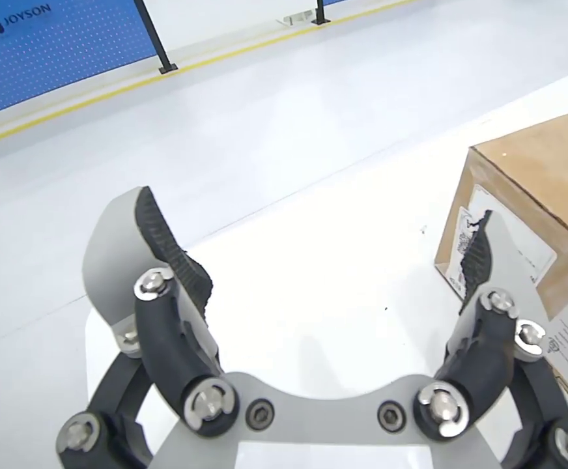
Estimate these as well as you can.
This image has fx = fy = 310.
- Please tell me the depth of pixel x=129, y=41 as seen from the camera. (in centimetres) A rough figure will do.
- roughly 224 centimetres
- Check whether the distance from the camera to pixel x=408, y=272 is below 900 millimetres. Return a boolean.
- true
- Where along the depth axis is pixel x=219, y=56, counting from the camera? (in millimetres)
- roughly 2458 millimetres
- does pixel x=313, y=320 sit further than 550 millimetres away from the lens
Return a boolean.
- false
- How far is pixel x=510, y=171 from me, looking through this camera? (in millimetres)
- roughly 191 millimetres
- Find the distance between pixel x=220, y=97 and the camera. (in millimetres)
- roughly 2014 millimetres
